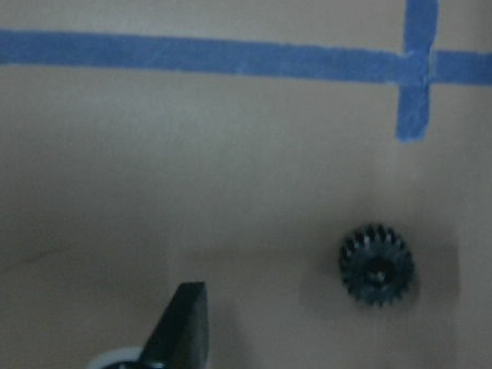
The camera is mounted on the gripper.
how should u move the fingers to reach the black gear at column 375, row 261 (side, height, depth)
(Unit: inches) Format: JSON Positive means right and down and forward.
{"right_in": 0.2, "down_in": -0.5, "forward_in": -0.3}
